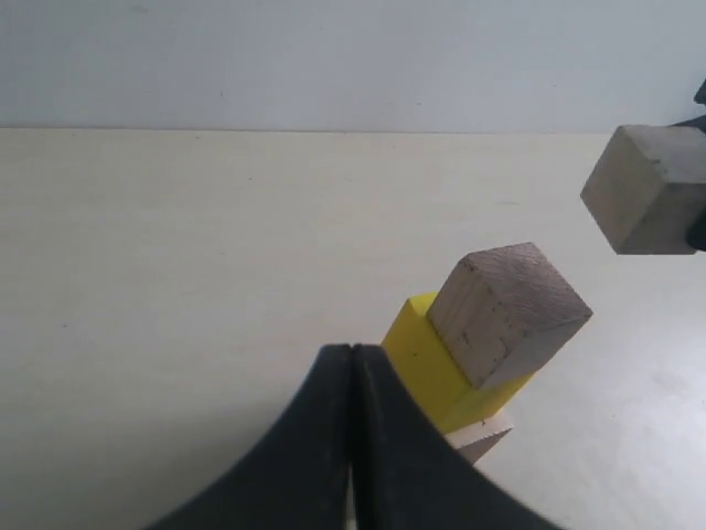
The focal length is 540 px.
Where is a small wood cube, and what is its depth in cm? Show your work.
Position in the image: (503, 314)
Edge pixels: (452, 355), (554, 267)
Size in the image = sqrt((554 - 452)**2 + (355 - 267)**2) = 135 px
Physical size ~ 6.9 cm
Distance = focal length * physical size / size in the image = 540 * 6.9 / 135 = 27.6 cm
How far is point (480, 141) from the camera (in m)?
0.75
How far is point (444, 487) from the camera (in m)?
0.07
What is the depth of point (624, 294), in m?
0.60
